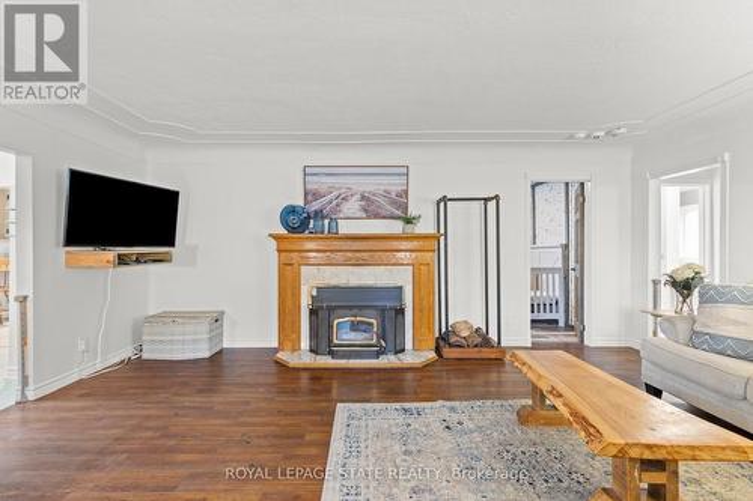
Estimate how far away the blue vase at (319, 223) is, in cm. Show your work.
Opposite edges: (318, 210), (318, 234)
Physical span ≈ 25.5 cm
Apparent span = 234 - 210 = 24 px
Focal length ≈ 410 px
Distance from the camera = focal length × physical span / apparent span = 410 × 25.5 / 24 = 435.6 cm
